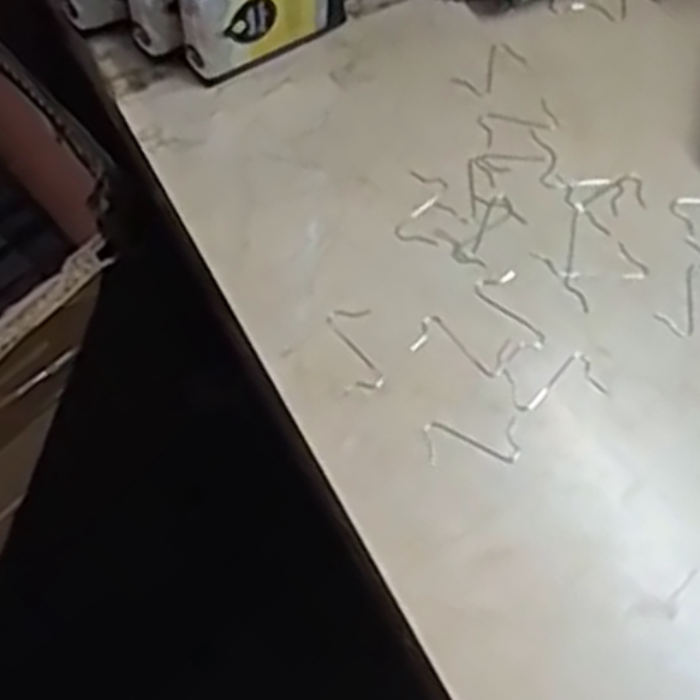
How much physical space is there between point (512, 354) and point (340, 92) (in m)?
0.148

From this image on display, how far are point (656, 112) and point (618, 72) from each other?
29 millimetres

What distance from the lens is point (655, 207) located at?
465mm

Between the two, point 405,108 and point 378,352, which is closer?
point 378,352

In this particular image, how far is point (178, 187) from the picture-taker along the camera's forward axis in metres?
0.460

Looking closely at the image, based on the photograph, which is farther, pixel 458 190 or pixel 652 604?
pixel 458 190

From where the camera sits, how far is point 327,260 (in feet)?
1.471

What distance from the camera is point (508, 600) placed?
38.3 cm

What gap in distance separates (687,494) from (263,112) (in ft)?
0.774

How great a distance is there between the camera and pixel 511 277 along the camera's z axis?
0.447m

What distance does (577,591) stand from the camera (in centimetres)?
38.5

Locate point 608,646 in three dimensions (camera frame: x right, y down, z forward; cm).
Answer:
(8.6, 9.7, 37.7)

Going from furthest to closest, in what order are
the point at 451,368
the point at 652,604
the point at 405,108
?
1. the point at 405,108
2. the point at 451,368
3. the point at 652,604

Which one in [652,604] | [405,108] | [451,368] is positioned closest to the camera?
[652,604]

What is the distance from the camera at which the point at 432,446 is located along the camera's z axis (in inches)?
16.20

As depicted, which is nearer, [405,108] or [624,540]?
[624,540]

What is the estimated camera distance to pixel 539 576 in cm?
38.7

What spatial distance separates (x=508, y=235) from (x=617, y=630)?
16.2cm

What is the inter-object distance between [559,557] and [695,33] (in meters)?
0.273

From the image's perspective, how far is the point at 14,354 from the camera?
1.604 ft

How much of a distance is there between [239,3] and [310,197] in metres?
0.087

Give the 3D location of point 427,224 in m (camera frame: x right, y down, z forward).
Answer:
(0.032, -0.052, 0.457)

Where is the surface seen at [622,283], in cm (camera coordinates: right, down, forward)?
(11.1, -2.7, 44.6)
